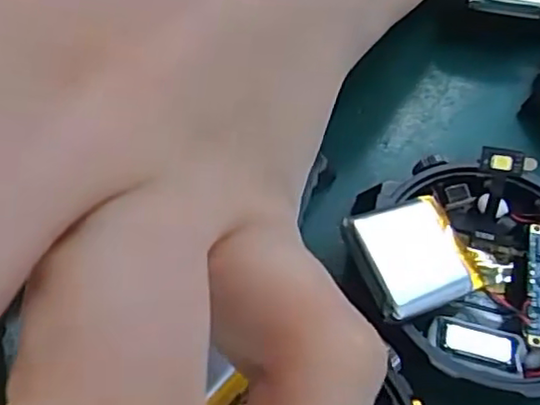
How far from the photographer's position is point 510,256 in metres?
0.130

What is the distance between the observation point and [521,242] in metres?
0.130

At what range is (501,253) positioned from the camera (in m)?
0.131

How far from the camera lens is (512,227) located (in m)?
0.133
